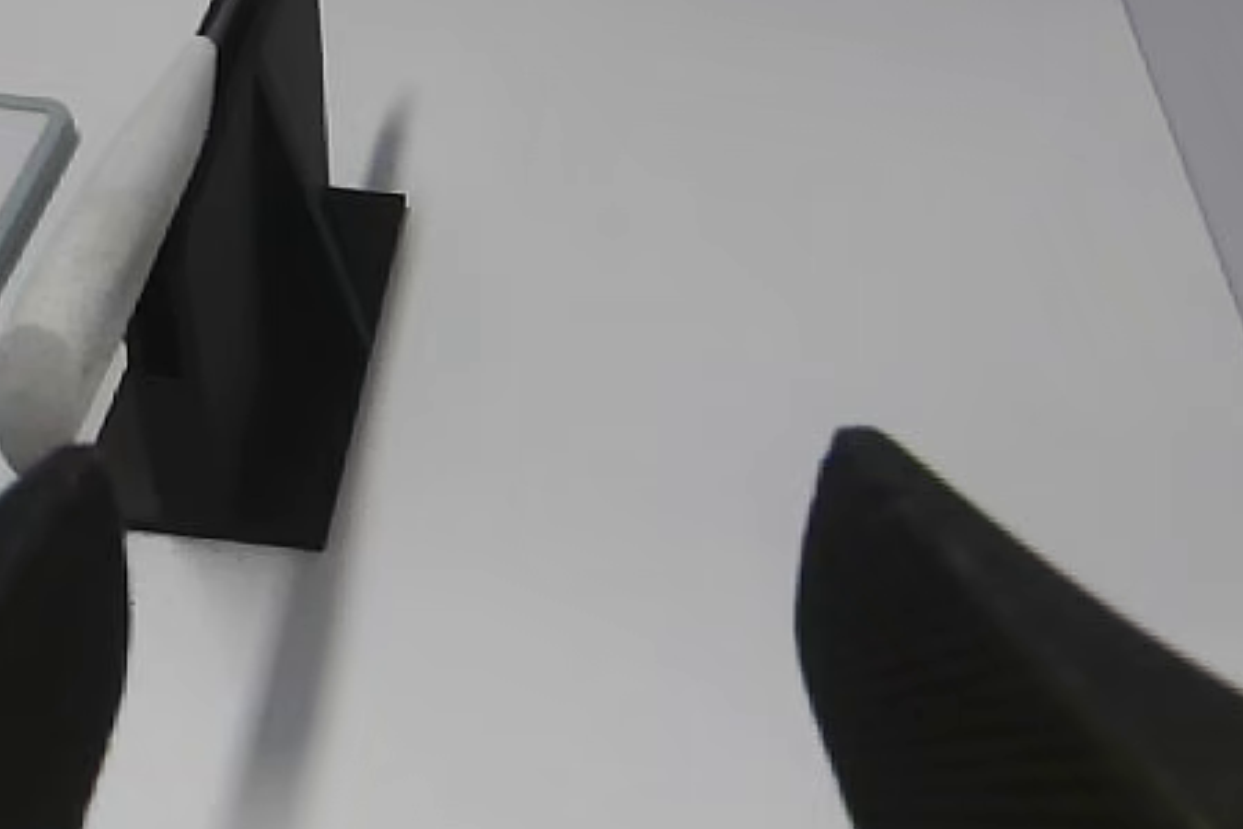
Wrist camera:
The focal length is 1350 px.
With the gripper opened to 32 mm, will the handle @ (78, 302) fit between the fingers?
yes
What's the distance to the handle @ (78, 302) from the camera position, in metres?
0.274
